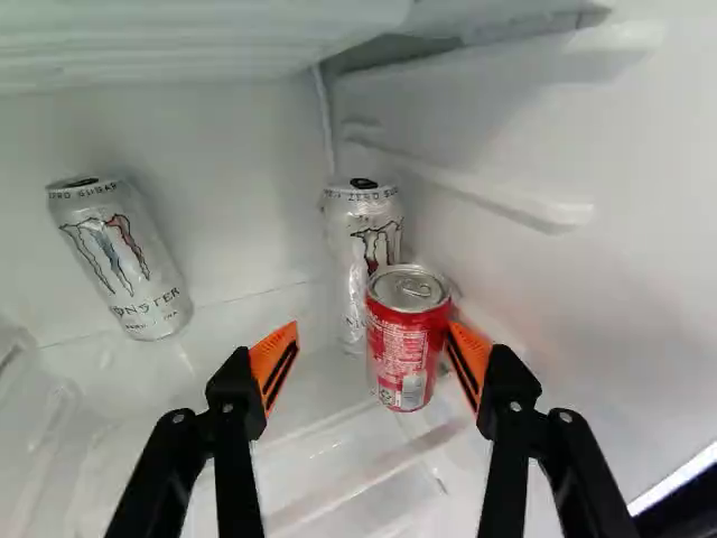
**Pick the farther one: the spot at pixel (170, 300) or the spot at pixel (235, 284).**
spot at pixel (235, 284)

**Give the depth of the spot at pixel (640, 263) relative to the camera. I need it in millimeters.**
99

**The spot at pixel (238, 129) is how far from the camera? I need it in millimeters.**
270

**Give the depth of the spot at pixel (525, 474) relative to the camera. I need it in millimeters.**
91

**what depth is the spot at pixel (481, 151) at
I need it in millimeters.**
147

